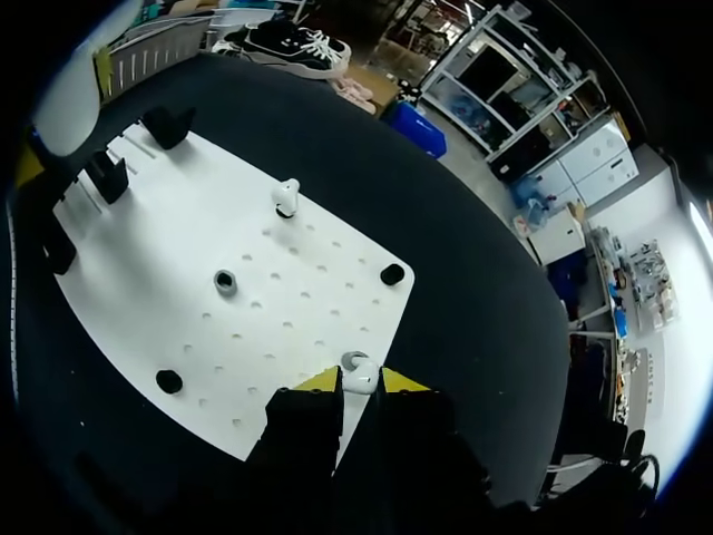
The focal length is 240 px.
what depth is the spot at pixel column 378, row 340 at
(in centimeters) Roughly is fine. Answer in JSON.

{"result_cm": 14}

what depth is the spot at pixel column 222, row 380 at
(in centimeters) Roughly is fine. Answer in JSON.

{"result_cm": 9}

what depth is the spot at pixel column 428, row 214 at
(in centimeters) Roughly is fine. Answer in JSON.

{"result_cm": 21}

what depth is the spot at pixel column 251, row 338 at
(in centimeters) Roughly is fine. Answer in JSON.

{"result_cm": 11}

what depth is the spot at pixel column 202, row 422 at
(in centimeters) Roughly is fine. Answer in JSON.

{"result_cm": 8}

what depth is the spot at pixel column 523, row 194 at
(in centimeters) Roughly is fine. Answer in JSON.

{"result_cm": 215}

